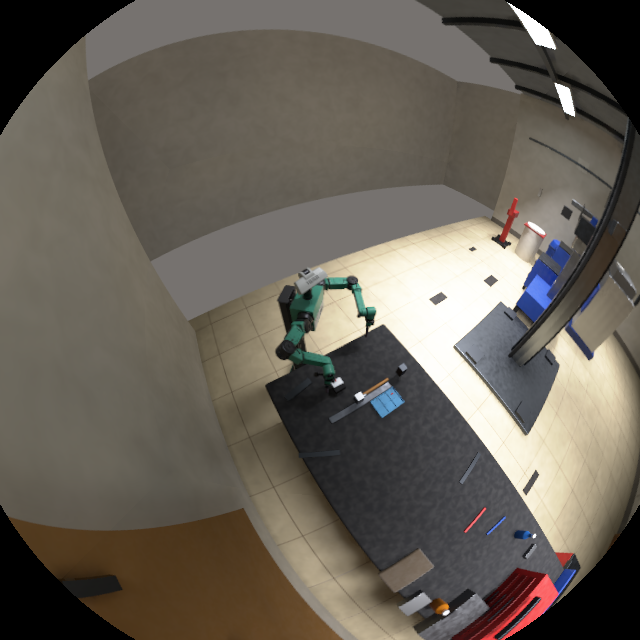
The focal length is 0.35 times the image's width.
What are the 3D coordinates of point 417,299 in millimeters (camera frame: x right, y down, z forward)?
(1523, -320, 3241)

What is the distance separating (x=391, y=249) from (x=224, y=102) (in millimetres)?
4991

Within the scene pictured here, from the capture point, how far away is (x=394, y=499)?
0.990m

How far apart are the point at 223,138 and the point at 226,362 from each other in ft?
15.792

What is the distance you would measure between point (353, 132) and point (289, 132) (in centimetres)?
197.0

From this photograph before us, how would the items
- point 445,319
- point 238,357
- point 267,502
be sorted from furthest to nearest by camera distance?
1. point 445,319
2. point 238,357
3. point 267,502

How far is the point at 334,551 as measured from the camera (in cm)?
127.9

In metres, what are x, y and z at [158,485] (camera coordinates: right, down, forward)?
(-0.821, 0.841, 0.692)

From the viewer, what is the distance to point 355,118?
14.448 feet

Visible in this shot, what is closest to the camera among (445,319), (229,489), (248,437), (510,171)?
(229,489)

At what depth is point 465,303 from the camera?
3160 millimetres

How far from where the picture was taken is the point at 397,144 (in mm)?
5544

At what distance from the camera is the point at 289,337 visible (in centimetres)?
122.8

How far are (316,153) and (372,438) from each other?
637.7 cm

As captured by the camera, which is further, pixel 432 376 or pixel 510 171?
pixel 510 171

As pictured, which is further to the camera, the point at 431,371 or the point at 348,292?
the point at 348,292

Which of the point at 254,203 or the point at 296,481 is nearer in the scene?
the point at 296,481

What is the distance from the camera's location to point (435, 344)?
2712mm

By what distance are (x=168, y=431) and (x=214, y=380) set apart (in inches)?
56.63

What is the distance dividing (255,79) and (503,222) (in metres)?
8.215

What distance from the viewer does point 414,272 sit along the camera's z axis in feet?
12.004

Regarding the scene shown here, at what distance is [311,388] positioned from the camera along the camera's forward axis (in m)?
1.511

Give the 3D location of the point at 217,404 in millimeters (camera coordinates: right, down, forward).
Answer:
(-1210, 998, 2308)
